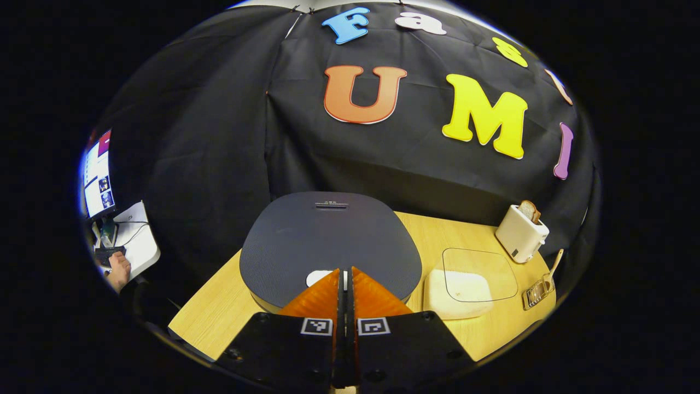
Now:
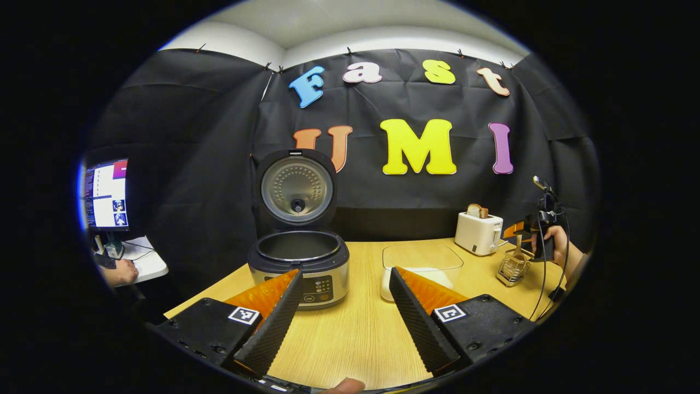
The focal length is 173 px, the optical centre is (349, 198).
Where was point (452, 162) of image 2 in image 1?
[521, 145]
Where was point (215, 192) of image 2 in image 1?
[219, 141]
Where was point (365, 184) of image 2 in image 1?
[415, 142]
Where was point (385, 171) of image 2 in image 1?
[445, 131]
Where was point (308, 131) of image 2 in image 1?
[345, 68]
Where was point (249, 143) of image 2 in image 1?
[267, 80]
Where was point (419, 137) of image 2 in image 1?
[492, 104]
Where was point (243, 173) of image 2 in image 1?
[256, 116]
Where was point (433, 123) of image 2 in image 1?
[508, 96]
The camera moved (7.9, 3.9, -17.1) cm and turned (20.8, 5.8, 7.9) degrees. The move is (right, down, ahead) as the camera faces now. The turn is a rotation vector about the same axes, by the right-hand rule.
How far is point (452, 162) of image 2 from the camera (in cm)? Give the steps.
Match in image 1: (521, 145)
Lens distortion: too large to triangulate
Depth by eye ≈ 62.1 cm
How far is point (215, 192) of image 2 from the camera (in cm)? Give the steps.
Match in image 1: (219, 141)
Lens distortion: too large to triangulate
Depth by eye ≈ 68.1 cm
